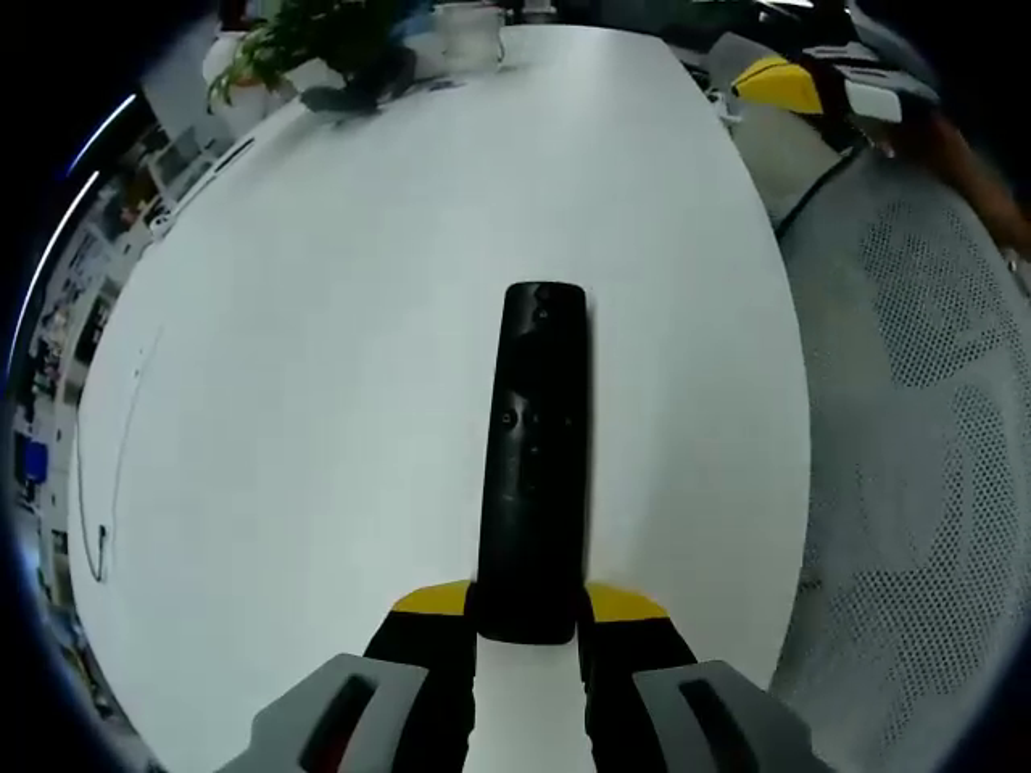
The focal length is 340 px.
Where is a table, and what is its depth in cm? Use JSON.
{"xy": [322, 403], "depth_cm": 15.6}
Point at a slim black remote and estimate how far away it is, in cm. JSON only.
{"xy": [534, 459], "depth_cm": 11.8}
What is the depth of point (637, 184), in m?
0.20
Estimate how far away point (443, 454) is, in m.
0.14
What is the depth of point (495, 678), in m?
0.11
